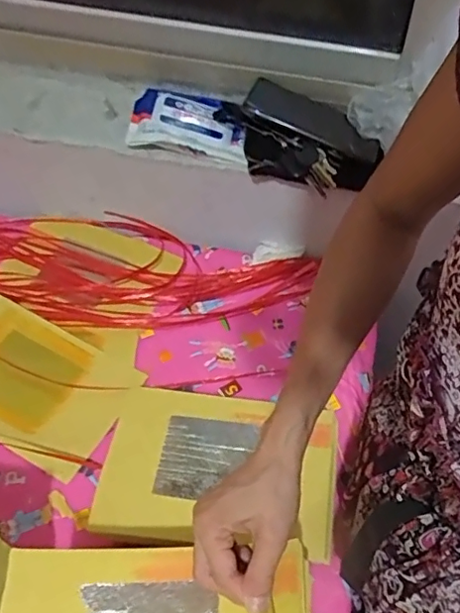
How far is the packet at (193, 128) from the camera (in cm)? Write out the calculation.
Edges: (131, 115), (244, 136)
Actual size ≈ 14.5 cm
Size in the image = sqrt((244 - 131)^2 + (136 - 115)^2) = 115 px
Focal length ≈ 550 px
Depth = focal length * actual size / size in the image = 550 * 14.5 / 115 = 69.3 cm
